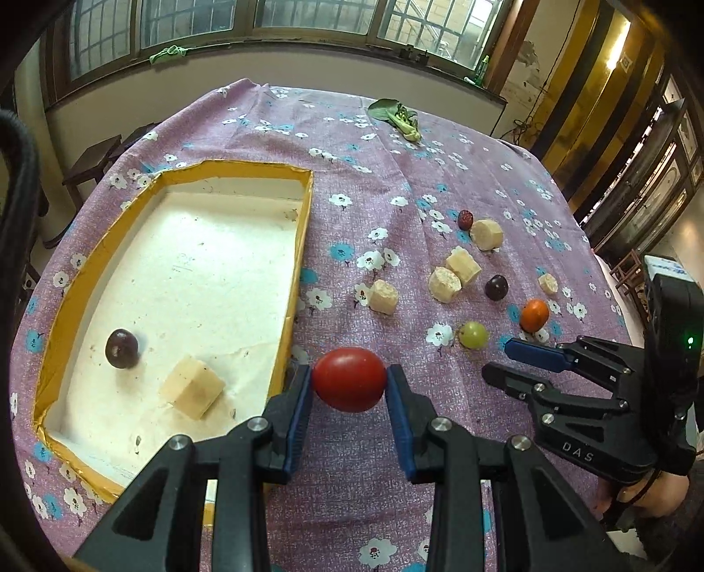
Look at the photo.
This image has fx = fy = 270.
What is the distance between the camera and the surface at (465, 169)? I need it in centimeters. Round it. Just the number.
43
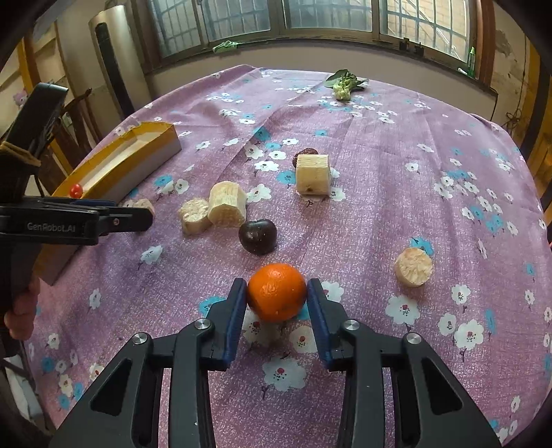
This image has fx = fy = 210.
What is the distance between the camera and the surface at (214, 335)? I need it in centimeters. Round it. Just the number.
7
